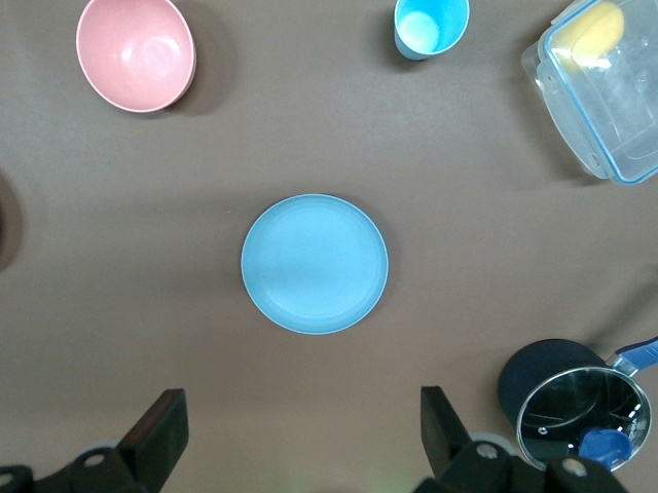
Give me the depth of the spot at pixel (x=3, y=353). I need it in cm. 62.5 cm.
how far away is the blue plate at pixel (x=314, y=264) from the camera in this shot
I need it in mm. It's 568 mm away.
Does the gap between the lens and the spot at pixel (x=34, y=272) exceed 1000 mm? no
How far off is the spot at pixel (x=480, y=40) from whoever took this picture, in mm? 489 mm or so.
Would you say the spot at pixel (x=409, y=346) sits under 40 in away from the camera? yes
